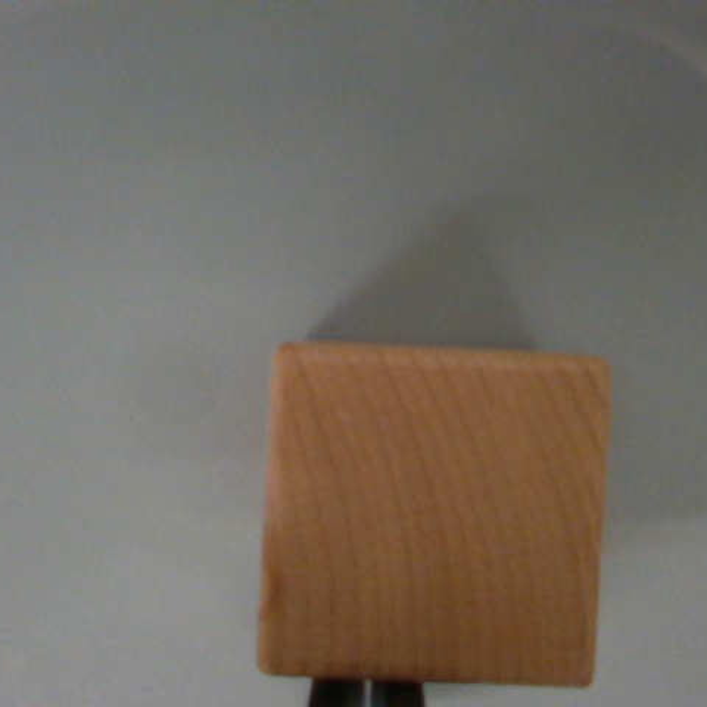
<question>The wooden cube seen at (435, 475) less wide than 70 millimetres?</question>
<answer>yes</answer>
